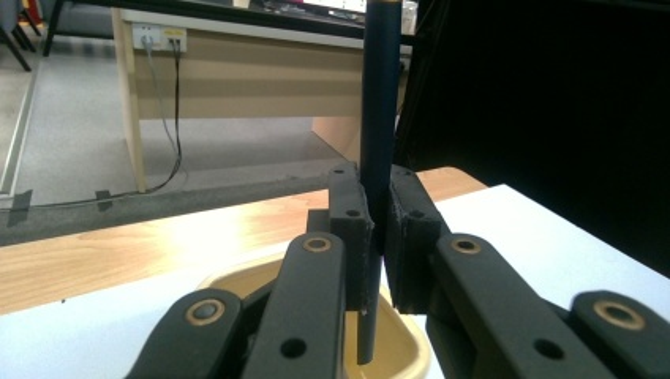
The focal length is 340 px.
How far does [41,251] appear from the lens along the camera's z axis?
1.001 feet

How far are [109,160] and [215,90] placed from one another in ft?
2.27

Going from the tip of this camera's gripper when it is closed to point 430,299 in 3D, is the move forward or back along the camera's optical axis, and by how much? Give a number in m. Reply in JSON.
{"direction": "back", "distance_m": 0.029}

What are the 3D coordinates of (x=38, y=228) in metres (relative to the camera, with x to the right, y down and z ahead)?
(-1.050, 0.136, 1.205)

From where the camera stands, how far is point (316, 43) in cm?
156.6

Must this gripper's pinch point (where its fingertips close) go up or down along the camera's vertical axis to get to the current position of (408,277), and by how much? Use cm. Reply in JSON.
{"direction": "down", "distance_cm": 1.9}

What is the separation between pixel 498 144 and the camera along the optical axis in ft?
3.76

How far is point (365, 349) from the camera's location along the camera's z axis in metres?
0.12

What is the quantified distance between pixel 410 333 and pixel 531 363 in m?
0.11

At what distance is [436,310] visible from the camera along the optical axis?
79 mm

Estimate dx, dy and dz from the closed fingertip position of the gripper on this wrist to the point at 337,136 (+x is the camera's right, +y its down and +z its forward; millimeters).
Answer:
(5, -340, 2077)

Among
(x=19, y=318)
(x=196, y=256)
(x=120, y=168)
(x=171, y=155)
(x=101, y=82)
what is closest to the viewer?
(x=19, y=318)

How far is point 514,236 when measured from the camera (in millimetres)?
447

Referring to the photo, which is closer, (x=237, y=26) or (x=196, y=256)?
(x=196, y=256)

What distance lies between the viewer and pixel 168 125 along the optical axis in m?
1.43

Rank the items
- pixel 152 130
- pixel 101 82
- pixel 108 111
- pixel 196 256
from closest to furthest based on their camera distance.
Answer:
1. pixel 196 256
2. pixel 152 130
3. pixel 108 111
4. pixel 101 82

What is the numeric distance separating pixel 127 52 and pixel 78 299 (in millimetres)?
1233

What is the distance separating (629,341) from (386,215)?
0.184ft

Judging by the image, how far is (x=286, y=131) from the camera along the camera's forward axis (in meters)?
2.31

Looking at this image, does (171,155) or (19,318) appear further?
(171,155)

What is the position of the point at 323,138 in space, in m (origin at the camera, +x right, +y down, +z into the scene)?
(-0.081, -0.349, 2.328)

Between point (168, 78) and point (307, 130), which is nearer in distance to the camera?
point (168, 78)

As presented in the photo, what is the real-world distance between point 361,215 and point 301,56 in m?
1.62

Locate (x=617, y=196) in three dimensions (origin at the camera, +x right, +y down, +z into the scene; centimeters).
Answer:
(69.9, 1.7, 84.3)

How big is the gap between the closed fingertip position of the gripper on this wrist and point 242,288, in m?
0.09

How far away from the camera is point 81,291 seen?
28.0 centimetres

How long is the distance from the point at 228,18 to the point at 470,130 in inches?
34.86
